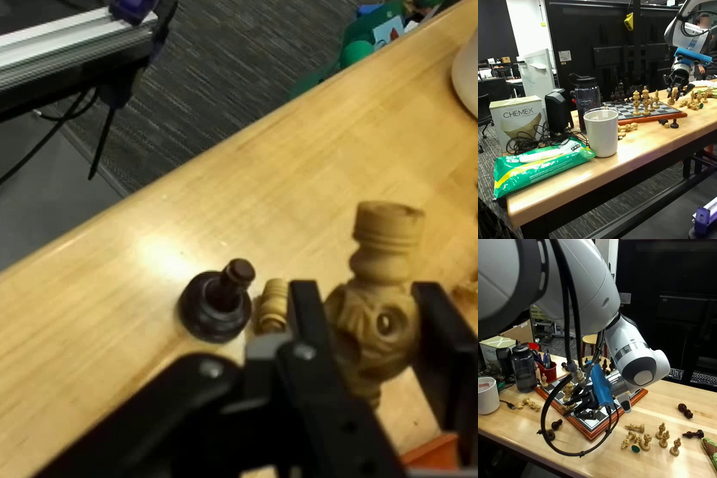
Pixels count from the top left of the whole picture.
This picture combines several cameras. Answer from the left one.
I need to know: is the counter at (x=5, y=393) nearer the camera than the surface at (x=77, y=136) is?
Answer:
Yes
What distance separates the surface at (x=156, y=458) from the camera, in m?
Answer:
Somewhere near 0.095 metres.
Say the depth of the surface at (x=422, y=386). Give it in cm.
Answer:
About 16.1 centimetres.
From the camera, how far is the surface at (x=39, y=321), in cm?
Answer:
23.7 centimetres, roughly.
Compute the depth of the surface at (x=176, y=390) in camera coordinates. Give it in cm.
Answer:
It's roughly 11.2 centimetres from the lens.
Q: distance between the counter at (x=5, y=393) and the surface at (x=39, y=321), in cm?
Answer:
I'd say 3.0 centimetres.
